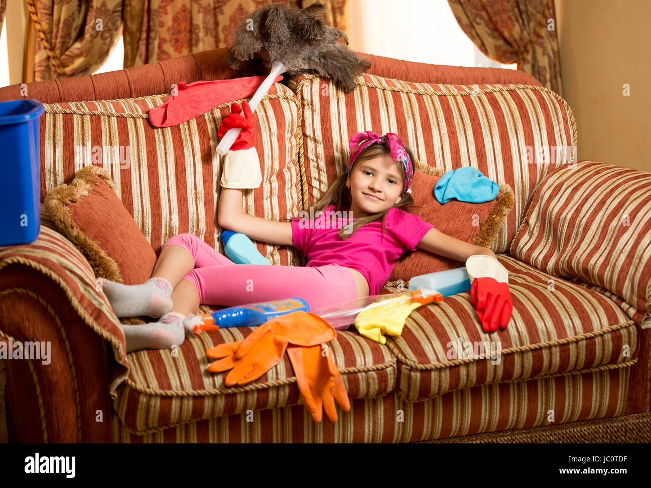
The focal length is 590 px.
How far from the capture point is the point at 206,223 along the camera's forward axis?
5.83 ft

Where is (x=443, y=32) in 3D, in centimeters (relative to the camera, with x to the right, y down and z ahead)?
(61, -109, 302)

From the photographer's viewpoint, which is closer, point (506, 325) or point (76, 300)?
point (76, 300)

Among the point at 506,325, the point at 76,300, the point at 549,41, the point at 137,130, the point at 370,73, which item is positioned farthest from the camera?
the point at 549,41

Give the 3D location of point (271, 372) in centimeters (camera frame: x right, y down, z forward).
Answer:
(-12, 28, 126)

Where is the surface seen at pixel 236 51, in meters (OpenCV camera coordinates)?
(-0.29, -0.63, 1.91)

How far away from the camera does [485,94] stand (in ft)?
6.89

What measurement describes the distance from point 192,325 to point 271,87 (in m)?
0.90

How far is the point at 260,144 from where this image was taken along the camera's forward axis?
183cm

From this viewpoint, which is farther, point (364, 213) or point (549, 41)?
point (549, 41)

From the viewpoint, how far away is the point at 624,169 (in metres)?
1.84

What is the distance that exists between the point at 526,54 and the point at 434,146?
4.13ft

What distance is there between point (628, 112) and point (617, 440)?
1474mm

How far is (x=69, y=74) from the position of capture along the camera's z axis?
8.84ft

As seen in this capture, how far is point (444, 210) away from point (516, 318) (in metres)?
0.50

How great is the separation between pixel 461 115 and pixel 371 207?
20.8 inches

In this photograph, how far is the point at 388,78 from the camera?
2121 millimetres

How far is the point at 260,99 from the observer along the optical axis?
184cm

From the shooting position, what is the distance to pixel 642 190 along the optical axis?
5.40 ft

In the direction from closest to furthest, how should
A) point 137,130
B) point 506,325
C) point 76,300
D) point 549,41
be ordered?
point 76,300
point 506,325
point 137,130
point 549,41

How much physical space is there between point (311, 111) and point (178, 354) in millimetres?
989

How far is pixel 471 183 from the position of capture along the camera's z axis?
1844 mm
